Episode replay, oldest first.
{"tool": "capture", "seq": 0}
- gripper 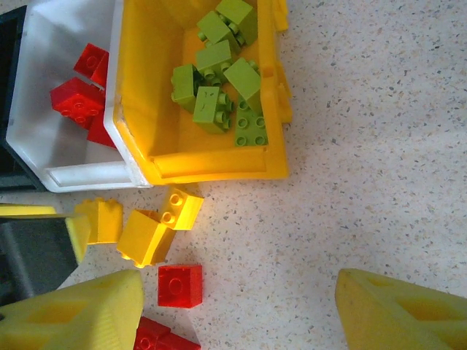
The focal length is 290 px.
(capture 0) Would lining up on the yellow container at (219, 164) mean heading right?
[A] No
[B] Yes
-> A
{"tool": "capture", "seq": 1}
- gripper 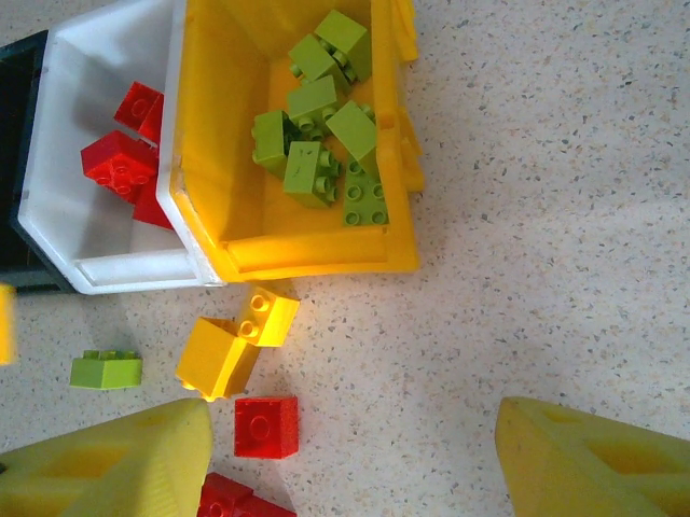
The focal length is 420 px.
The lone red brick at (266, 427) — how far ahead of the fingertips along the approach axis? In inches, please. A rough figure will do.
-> 4 in
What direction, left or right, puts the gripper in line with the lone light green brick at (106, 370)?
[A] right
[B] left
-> B
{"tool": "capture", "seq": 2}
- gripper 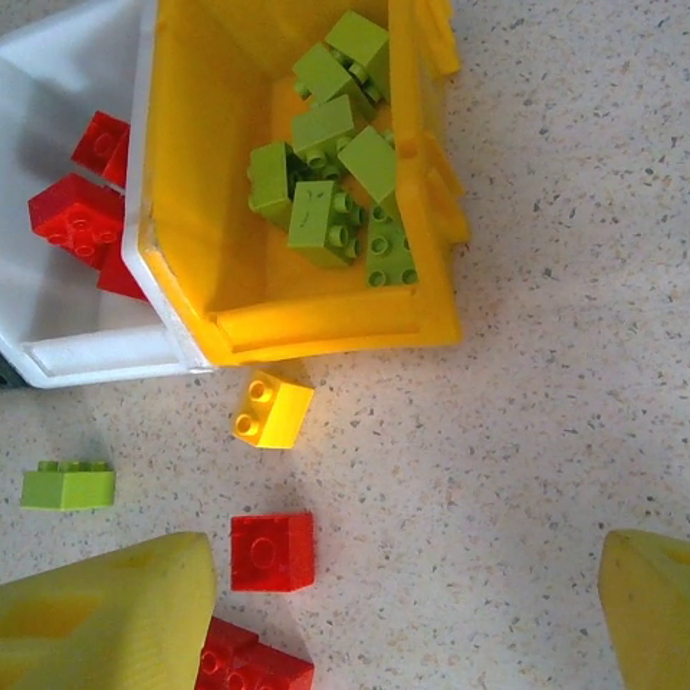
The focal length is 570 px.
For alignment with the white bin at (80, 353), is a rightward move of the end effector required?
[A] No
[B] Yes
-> A
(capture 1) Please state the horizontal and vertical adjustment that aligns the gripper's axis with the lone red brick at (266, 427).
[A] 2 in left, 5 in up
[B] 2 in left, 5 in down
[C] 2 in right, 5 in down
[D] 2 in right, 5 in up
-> B
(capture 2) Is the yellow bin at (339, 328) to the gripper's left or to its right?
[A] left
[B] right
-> A
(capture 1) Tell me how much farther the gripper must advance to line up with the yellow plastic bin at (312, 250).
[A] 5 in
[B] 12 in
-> A
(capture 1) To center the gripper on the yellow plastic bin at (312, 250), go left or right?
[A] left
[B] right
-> A
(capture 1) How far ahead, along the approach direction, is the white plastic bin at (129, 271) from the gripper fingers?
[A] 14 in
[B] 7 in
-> B
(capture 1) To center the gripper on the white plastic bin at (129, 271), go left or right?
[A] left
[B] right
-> A
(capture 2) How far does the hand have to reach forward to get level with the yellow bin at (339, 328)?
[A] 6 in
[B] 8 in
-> A
